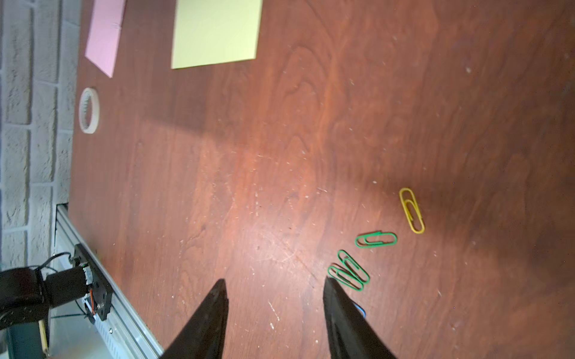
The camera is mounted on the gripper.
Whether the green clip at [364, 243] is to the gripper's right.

yes

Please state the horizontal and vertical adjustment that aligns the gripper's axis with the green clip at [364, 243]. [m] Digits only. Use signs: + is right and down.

[0.065, 0.023]

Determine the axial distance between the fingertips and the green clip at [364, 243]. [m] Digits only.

0.053

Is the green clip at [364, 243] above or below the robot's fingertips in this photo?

above

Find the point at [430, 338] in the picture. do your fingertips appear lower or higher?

higher

